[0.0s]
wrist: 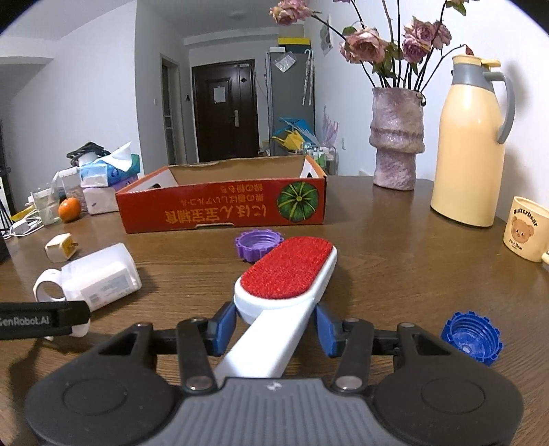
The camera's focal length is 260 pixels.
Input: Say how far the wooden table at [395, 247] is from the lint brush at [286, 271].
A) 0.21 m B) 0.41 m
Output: A) 0.21 m
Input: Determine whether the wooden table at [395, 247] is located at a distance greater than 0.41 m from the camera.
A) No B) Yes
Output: A) No
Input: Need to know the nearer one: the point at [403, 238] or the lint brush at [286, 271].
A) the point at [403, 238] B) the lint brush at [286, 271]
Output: B) the lint brush at [286, 271]
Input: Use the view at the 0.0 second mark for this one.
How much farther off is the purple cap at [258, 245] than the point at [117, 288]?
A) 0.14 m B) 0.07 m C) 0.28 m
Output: B) 0.07 m
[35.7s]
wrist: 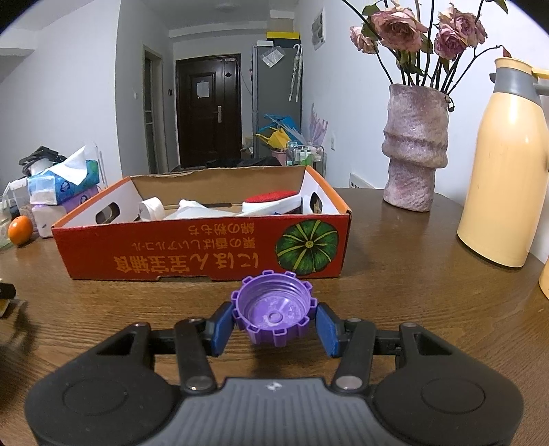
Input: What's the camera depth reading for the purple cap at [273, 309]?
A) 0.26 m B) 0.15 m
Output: B) 0.15 m
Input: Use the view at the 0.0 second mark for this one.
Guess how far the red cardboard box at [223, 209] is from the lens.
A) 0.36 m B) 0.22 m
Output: A) 0.36 m
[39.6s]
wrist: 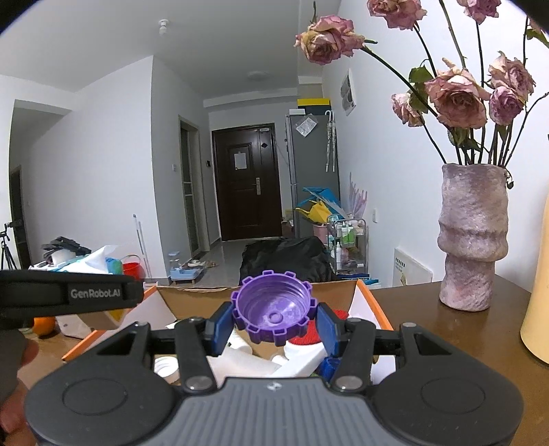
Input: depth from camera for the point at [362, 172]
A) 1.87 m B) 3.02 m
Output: A) 1.87 m
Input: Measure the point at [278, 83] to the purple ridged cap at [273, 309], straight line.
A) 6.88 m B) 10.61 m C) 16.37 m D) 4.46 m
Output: D) 4.46 m
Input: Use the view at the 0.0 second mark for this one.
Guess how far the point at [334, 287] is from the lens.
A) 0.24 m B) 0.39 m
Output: A) 0.24 m
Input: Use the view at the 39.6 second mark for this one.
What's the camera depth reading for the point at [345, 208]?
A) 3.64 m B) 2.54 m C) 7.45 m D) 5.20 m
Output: B) 2.54 m
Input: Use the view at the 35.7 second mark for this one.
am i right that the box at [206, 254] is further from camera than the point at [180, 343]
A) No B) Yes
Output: B) Yes
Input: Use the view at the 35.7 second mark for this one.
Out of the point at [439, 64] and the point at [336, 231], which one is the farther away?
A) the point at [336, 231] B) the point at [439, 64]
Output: B) the point at [439, 64]
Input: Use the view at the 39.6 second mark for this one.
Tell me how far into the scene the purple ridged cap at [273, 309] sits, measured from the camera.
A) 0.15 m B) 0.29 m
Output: A) 0.15 m
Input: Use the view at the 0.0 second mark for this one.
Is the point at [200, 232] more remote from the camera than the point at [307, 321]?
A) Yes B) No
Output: A) Yes
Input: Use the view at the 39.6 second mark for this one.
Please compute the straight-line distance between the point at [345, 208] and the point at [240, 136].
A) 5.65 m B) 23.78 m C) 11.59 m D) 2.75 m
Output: D) 2.75 m
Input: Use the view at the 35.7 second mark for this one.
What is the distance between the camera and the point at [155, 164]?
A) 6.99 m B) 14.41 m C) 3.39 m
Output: C) 3.39 m
